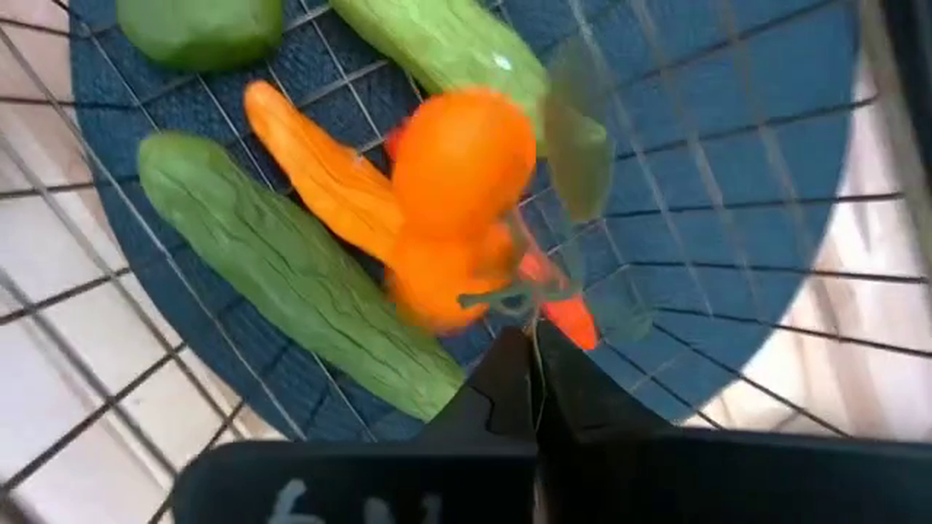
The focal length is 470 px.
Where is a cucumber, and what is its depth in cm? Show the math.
Pixel: (264, 242)
Edges: (259, 311), (329, 235)
Size in the image = sqrt((329 - 259)^2 + (311 - 235)^2) = 103 px
Actual size: about 3.9 cm
Distance = focal length * actual size / size in the image = 470 * 3.9 / 103 = 17.8 cm
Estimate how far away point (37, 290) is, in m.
0.190
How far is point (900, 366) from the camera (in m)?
0.328
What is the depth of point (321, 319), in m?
0.178
